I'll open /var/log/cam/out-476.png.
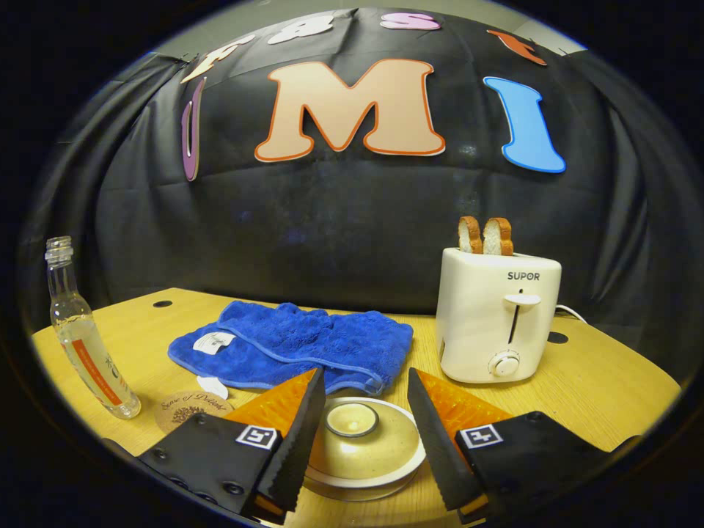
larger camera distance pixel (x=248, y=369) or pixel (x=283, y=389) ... Pixel (x=248, y=369)
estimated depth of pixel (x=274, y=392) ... 10.6 cm
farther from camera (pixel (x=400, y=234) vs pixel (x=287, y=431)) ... Pixel (x=400, y=234)
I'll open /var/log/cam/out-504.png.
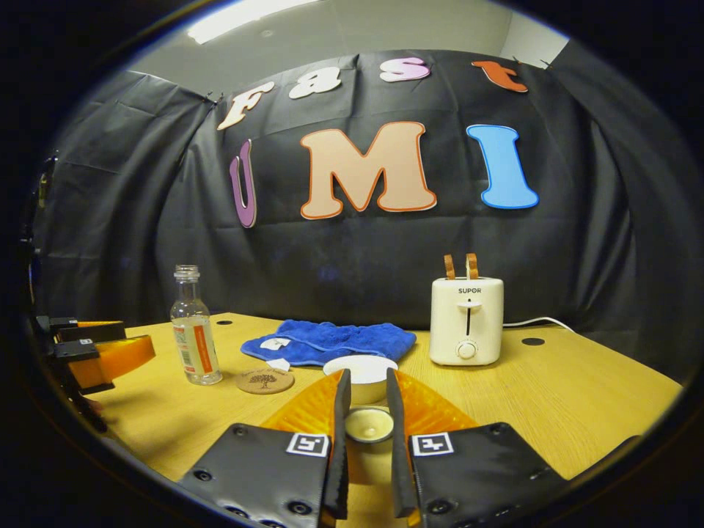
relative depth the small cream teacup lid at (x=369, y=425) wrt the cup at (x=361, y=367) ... -18.6 cm
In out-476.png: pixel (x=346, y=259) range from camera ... 46.3 cm
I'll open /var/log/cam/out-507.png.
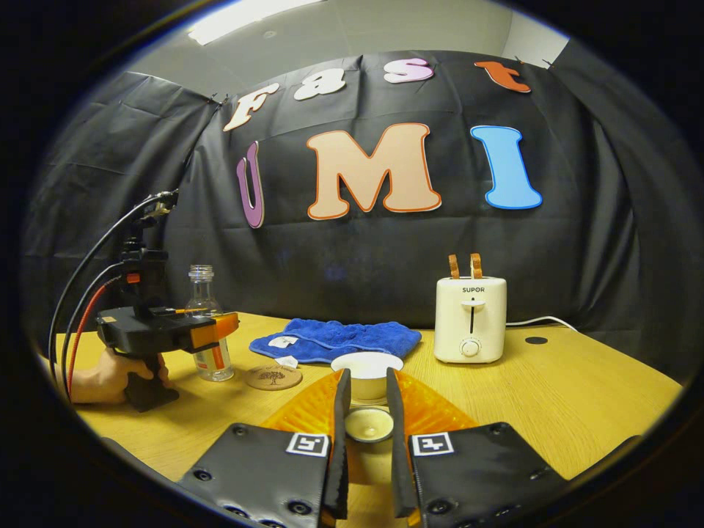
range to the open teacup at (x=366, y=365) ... 28.1 cm
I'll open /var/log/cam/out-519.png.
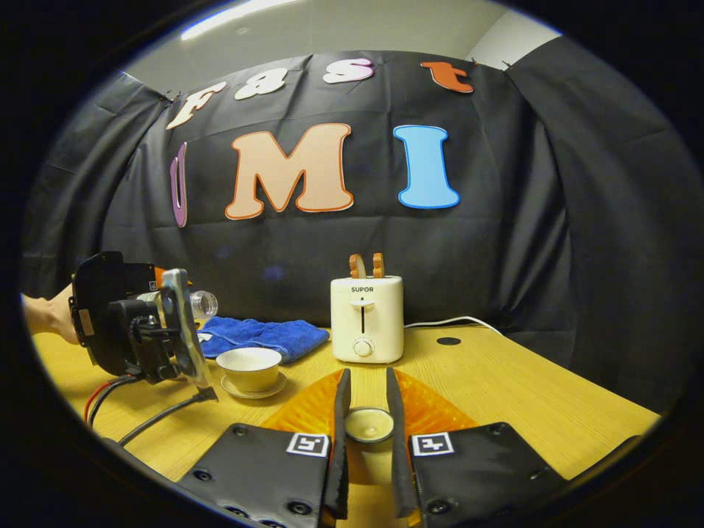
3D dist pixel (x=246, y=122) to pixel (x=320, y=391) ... 89.3 cm
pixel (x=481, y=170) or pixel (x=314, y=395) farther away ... Pixel (x=481, y=170)
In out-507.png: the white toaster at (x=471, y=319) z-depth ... 33.7 cm
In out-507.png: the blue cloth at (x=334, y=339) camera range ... 46.4 cm
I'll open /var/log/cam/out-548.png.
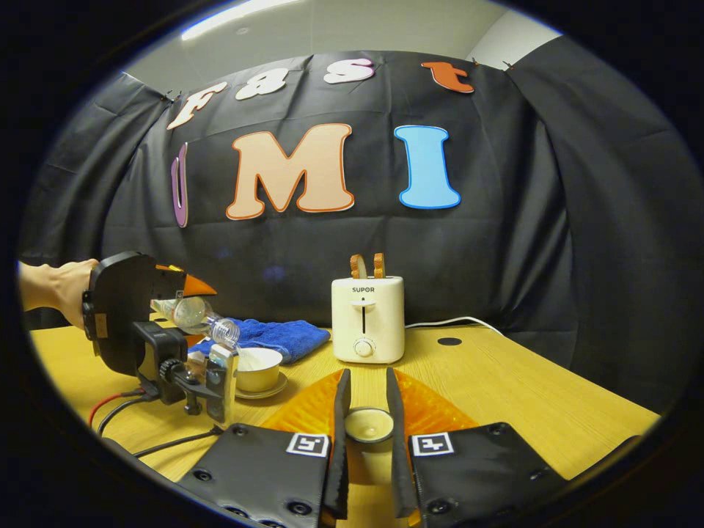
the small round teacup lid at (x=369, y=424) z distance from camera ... 9.6 cm
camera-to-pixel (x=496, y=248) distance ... 54.0 cm
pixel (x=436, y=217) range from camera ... 57.2 cm
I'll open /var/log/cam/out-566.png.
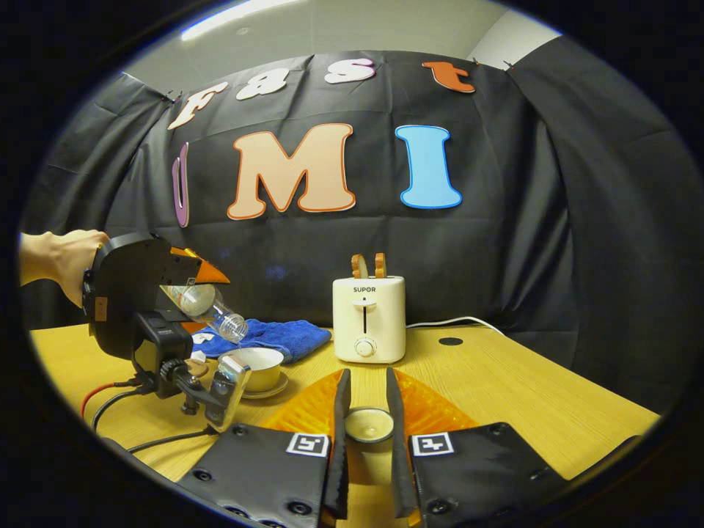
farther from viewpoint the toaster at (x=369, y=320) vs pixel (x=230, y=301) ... Pixel (x=230, y=301)
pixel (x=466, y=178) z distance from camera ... 55.3 cm
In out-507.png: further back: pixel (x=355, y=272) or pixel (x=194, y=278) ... Pixel (x=355, y=272)
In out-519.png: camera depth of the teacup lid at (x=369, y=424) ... 9.5 cm
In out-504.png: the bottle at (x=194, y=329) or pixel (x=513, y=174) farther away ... Pixel (x=513, y=174)
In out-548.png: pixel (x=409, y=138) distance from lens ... 57.8 cm
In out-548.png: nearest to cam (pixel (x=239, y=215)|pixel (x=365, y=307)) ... Pixel (x=365, y=307)
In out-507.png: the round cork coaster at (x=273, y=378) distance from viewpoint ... 31.7 cm
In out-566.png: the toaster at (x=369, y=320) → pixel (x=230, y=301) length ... 52.1 cm
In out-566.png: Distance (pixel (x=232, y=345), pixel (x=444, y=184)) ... 68.0 cm
